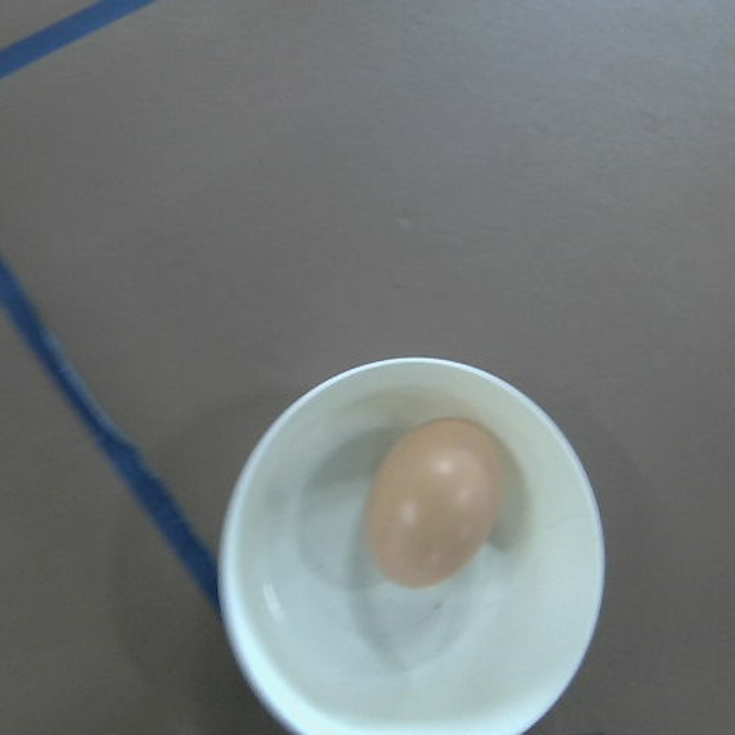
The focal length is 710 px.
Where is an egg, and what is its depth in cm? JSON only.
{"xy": [434, 506], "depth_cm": 22.3}
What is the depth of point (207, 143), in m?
0.278
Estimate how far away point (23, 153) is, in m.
0.262
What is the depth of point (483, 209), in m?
0.300
